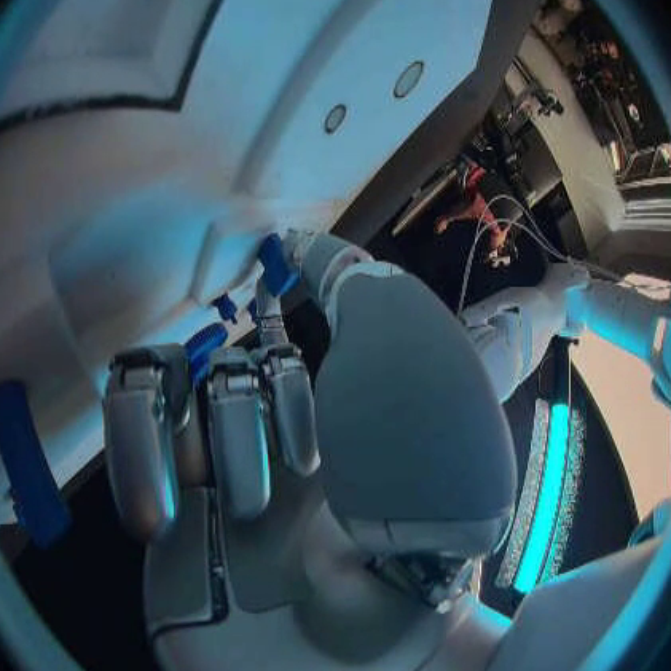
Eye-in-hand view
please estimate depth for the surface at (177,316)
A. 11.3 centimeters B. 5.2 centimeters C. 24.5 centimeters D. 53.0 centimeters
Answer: A.
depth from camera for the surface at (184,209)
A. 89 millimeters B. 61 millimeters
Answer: B.
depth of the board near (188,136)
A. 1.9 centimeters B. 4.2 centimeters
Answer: B.
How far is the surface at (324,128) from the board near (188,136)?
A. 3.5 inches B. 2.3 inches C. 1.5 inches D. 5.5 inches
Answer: B.
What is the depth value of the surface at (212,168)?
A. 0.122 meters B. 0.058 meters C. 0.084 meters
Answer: B.
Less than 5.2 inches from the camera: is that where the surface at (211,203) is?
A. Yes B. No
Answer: A.
